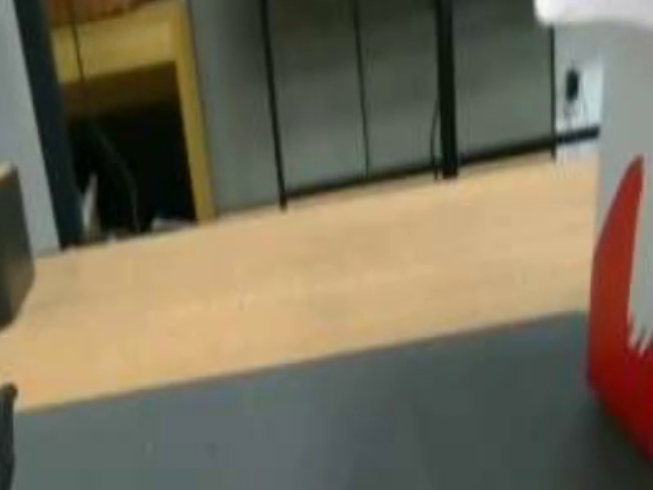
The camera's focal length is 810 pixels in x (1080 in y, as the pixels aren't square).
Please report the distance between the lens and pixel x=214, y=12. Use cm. Maybe 264.5 cm.
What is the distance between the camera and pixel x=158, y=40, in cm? The camera is 226.0 cm from pixel x=158, y=40.
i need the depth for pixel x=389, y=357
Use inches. Estimated at 17.7 in.
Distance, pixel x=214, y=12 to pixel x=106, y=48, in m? It's about 0.493 m.
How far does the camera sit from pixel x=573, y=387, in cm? Its depth is about 39.3 cm.
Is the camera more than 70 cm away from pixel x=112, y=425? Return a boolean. False
